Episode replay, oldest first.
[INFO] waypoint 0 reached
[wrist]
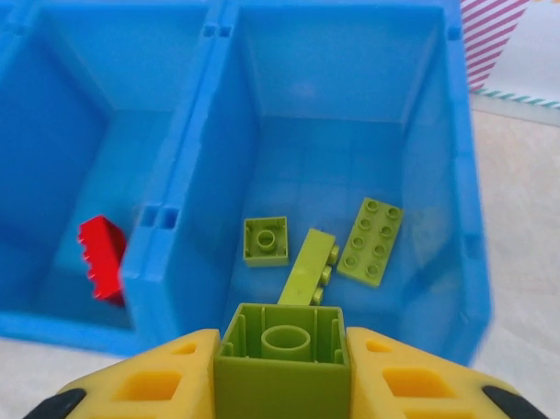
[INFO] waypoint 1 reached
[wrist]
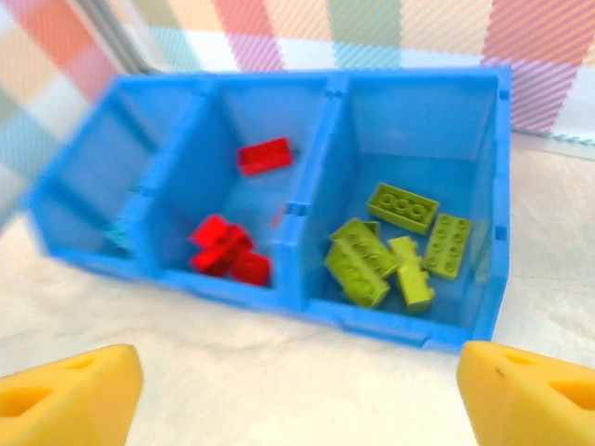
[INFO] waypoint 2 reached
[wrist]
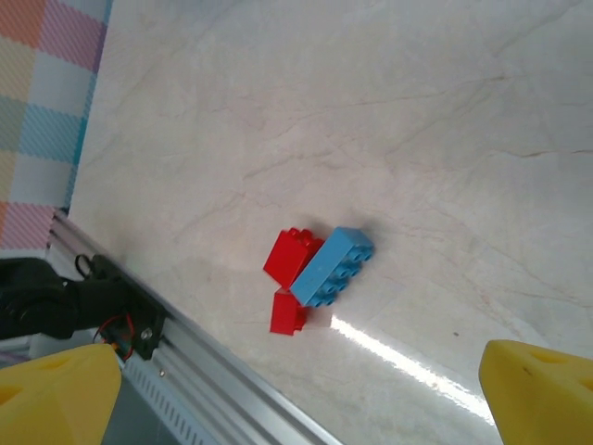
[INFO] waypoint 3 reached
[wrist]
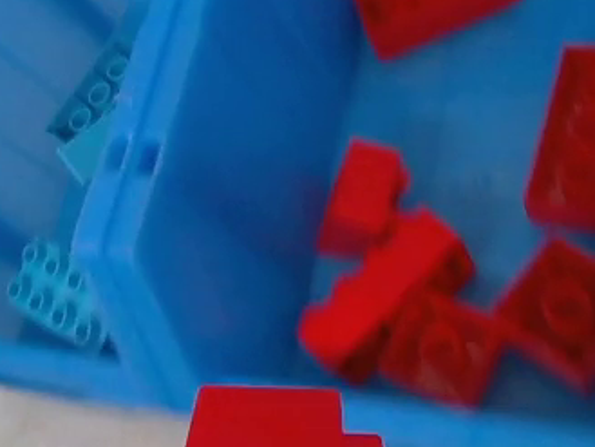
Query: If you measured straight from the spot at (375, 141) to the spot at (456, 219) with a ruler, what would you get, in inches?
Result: 2.0
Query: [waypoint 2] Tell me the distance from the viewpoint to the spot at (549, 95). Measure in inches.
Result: 8.3
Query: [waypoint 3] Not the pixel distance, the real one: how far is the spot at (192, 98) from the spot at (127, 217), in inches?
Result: 1.7
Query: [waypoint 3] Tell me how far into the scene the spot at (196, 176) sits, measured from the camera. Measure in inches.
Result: 8.7
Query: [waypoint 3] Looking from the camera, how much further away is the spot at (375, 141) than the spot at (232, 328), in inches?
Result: 2.7
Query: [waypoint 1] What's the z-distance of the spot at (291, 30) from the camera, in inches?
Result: 18.7
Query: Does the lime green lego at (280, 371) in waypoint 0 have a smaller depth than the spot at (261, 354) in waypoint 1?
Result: yes
